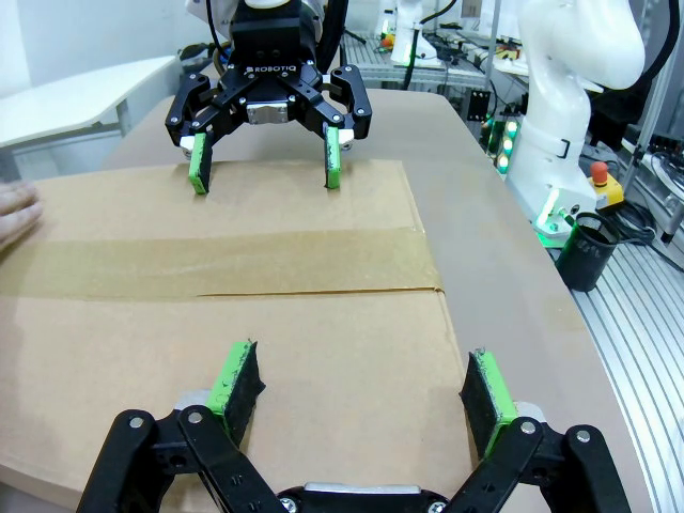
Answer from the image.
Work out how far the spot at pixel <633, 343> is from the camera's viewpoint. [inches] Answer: 18.0
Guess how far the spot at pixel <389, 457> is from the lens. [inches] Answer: 4.9
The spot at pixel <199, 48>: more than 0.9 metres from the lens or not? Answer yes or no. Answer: yes
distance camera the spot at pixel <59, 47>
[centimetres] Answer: 124.8
